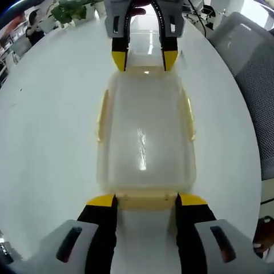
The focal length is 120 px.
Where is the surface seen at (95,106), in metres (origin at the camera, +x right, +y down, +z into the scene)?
(-0.061, -0.045, 0.169)

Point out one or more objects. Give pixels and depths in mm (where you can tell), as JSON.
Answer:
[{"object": "yellow end latch", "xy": [147, 201], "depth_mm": 109}, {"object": "clear plastic container", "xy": [144, 131]}, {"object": "white table", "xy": [41, 143]}, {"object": "green plant", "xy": [72, 8]}]

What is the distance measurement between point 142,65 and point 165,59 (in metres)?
0.056

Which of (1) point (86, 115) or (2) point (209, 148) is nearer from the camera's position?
(2) point (209, 148)

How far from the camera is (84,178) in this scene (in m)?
0.134

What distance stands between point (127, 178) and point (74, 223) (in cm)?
7.4

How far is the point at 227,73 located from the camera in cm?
17.8

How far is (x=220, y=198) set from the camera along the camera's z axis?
10.8 centimetres

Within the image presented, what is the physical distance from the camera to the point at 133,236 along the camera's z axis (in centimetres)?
10.5

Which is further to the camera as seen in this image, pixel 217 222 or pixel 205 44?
pixel 205 44

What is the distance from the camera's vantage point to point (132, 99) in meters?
0.153

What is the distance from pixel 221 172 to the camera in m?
0.118

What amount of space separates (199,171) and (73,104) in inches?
8.22

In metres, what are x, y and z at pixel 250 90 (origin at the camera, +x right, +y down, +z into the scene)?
(0.254, -0.111, 0.167)

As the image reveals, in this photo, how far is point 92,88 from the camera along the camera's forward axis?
0.182 meters

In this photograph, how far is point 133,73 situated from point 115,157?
0.132m

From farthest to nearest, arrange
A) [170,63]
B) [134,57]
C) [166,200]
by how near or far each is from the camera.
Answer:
[134,57] → [170,63] → [166,200]

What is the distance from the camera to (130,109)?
148 millimetres
